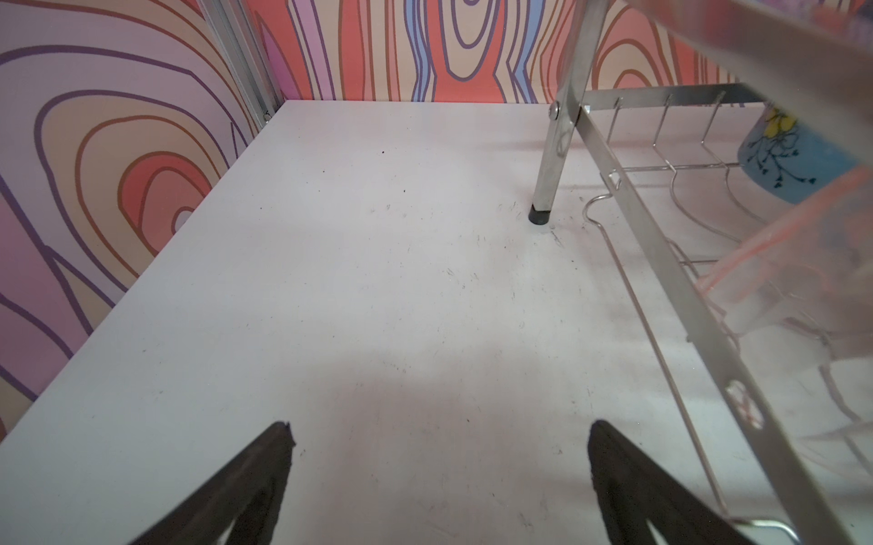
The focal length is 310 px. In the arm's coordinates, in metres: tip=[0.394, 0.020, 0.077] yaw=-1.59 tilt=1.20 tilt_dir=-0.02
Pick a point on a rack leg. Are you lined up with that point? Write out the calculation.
Rack leg: at (544, 197)
Where the gripper would land if lowered straight down: (439, 484)
Offset right in the image ~ 0.080 m
Offset up in the image ~ 0.161 m
Image right, in the arm's axes = (cos(yaw), sin(yaw)) = (cos(-1.59), sin(-1.59)) = (-0.019, -1.000)
Image up, in the arm's axes = (-sin(yaw), cos(yaw)) = (1.000, -0.019)
Move = offset right * image right + offset up * image up = 0.080 * (-0.019, -1.000) + 0.161 * (1.000, -0.019) = (0.159, -0.083) m
New position = tip + move = (0.394, 0.020) + (0.159, -0.083) = (0.553, -0.063) m
Length of the move = sqrt(0.159**2 + (-0.083)**2) = 0.179 m
Lined up (within 0.02 m)? 0.179 >= 0.02, so no
